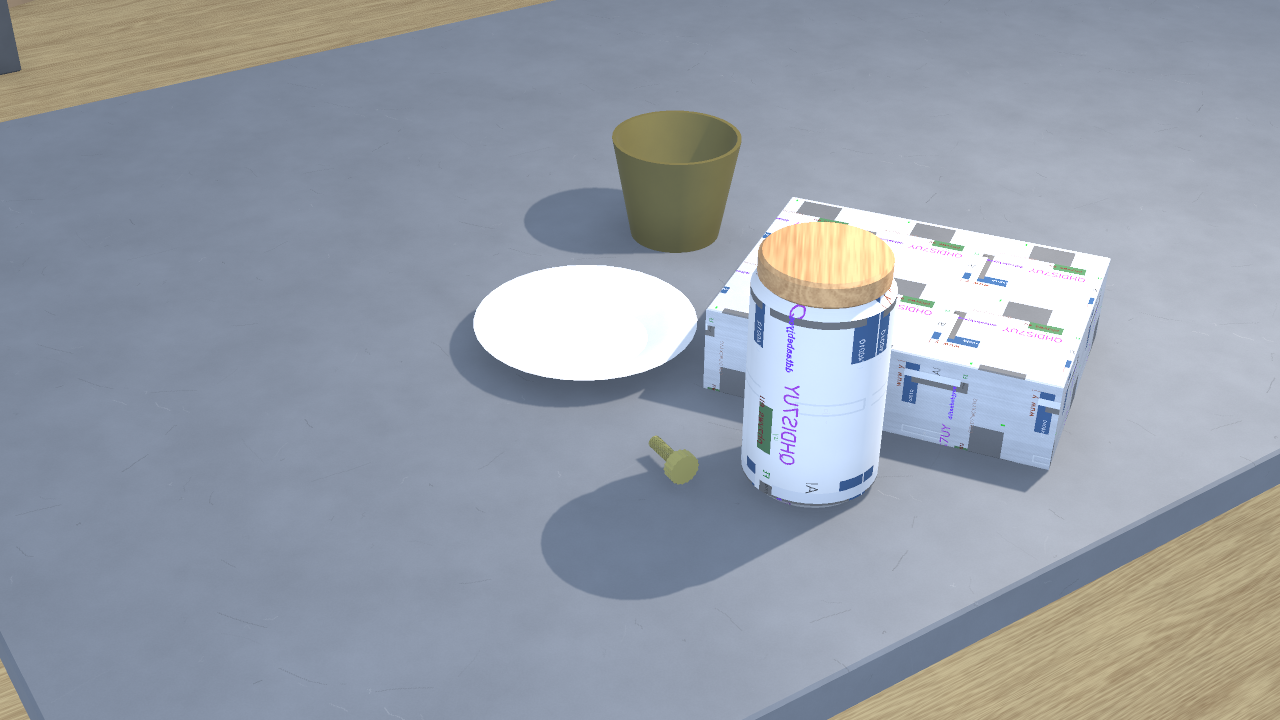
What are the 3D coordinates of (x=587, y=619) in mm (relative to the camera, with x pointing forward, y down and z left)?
(818, 132, 27)

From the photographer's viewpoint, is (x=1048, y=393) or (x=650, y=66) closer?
(x=1048, y=393)

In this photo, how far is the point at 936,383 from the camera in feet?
3.050

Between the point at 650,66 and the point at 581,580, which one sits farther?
the point at 650,66

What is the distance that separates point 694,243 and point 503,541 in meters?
0.348

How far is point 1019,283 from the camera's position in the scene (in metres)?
0.997

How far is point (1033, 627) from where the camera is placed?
179.9 cm

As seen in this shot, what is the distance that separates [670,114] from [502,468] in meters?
0.358

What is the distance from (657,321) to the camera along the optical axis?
1.050 metres

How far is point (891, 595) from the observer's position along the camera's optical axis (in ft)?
2.743

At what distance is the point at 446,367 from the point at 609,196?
0.859 feet

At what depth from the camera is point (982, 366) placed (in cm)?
91.6

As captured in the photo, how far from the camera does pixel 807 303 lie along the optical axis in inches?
32.51

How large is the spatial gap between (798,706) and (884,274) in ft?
0.736

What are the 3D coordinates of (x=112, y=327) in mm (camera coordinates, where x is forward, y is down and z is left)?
(1054, -21, 347)

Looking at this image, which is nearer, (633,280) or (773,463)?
(773,463)

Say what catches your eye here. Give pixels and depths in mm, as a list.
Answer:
- jar [817, 363]: 840 mm
- bolt [675, 461]: 905 mm

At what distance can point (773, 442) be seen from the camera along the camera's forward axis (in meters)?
0.877
